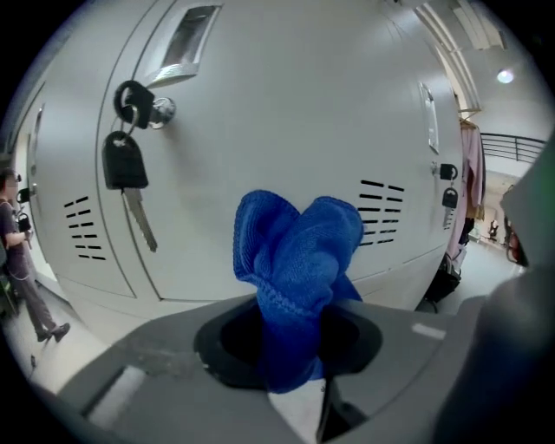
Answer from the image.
What distance is the grey locker door @ column 285, row 114 from the camera at? Tell me briefly.
Roughly 6.7 centimeters.
I'd like the distance from the camera to the blue cloth @ column 298, row 259. Answer in a sentence.
It's roughly 8.2 centimeters from the lens.
Can you tell how far the surface at column 307, row 298 is from the camera? Answer in a sentence.
The depth is 7.2 centimeters.
Work out how far the surface at column 258, row 178 is from the camera's viewpoint. Tell me briefly.
Somewhere near 7.7 centimeters.
depth of the surface at column 357, row 114
Tell me briefly.
Roughly 7.4 centimeters.
